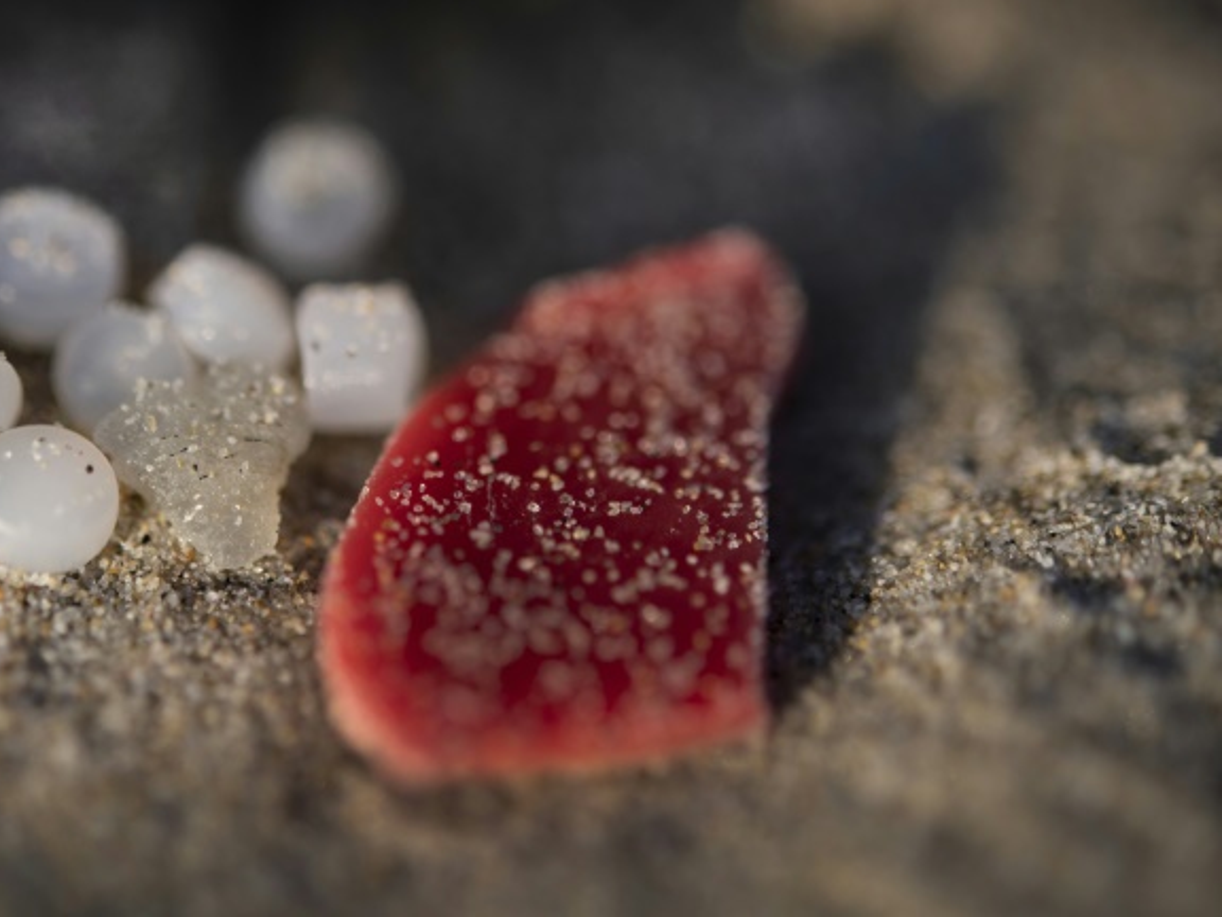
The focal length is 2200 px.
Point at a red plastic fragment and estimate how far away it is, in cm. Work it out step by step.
Position in the image: (571, 529)
Endpoints: (410, 775), (762, 245)
Span in pixels = √((762 − 410)² + (775 − 245)²) = 636 px
True span ≈ 1.5 cm
Distance = focal length × true span / span in pixels = 2200 × 1.5 / 636 = 5.2 cm
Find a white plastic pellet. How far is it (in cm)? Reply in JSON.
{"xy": [43, 264], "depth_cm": 5.5}
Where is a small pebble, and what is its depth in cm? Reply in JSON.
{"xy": [213, 457], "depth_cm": 5.2}
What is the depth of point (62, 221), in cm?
5.6
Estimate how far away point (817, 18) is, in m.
0.072
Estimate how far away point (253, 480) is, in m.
0.052
